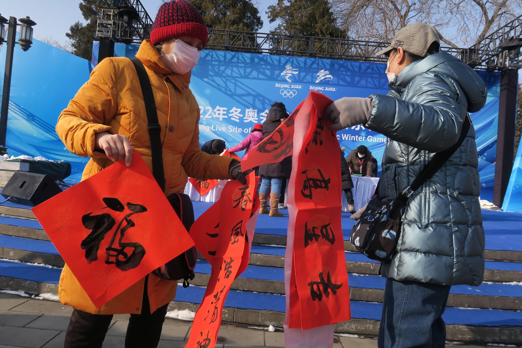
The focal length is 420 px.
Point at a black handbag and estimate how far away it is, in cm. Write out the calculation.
Pixel: (174, 199)
Endpoints: (138, 60), (187, 285)
Apparent size = √((187 - 138)² + (285 - 60)²) = 230 px
Actual size ≈ 81.5 cm
Depth = focal length · actual size / apparent size = 420 · 81.5 / 230 = 148.8 cm
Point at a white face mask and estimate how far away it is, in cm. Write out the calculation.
Pixel: (181, 58)
Endpoints: (165, 64), (200, 51)
Apparent size = √((200 - 165)² + (64 - 51)²) = 37 px
Actual size ≈ 14.2 cm
Depth = focal length · actual size / apparent size = 420 · 14.2 / 37 = 161.2 cm
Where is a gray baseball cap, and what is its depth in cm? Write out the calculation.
Pixel: (414, 39)
Endpoints: (375, 54), (436, 33)
Apparent size = √((436 - 375)² + (54 - 33)²) = 65 px
Actual size ≈ 22.8 cm
Depth = focal length · actual size / apparent size = 420 · 22.8 / 65 = 147.3 cm
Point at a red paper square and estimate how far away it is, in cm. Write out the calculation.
Pixel: (104, 216)
Endpoints: (52, 240), (176, 216)
Apparent size = √((176 - 52)² + (240 - 216)²) = 126 px
Actual size ≈ 41.4 cm
Depth = focal length · actual size / apparent size = 420 · 41.4 / 126 = 138.0 cm
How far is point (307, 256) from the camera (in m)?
1.38
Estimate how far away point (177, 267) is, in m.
1.49
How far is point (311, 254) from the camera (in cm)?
138.9
